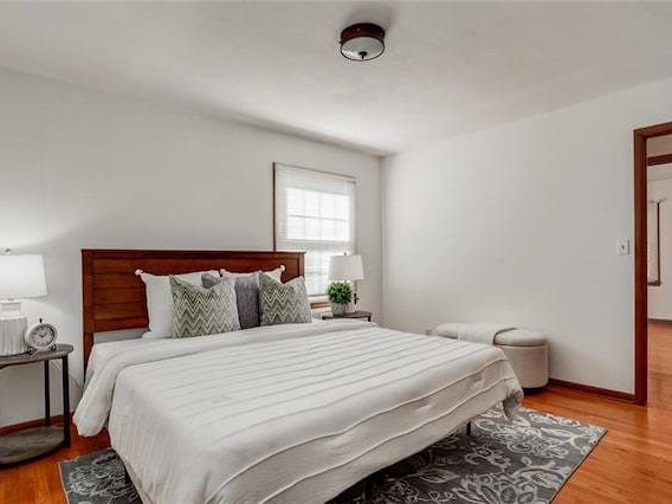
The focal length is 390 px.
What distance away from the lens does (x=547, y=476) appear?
84.3 inches

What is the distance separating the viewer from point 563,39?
247 centimetres

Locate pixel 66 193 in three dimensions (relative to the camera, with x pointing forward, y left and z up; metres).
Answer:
(2.86, 2.03, 0.44)

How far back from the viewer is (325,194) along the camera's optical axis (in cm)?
463

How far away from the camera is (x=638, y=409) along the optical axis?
310 centimetres

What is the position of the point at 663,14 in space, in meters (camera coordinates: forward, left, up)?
(2.26, -1.85, 1.34)

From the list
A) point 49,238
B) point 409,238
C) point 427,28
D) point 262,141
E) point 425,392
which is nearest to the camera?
point 425,392

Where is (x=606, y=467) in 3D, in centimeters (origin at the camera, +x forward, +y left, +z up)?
(224, -152, -122)

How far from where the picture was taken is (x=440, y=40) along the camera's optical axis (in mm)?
2439

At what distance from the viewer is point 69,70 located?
270 centimetres

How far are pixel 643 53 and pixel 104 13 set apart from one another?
11.2 feet

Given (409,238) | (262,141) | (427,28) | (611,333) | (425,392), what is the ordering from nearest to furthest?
1. (425,392)
2. (427,28)
3. (611,333)
4. (262,141)
5. (409,238)

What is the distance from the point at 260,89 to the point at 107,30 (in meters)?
1.12

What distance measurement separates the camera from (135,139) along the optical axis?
3.19m

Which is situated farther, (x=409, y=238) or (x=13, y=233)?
(x=409, y=238)

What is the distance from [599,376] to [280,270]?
3000mm

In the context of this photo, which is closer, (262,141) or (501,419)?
(501,419)

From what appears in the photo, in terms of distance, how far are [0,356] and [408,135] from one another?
4033mm

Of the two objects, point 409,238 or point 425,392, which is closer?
point 425,392

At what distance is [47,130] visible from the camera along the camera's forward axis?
2.80 m

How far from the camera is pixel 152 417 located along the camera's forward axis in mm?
1505

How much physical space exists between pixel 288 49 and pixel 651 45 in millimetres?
2369

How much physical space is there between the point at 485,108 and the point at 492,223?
1.20m
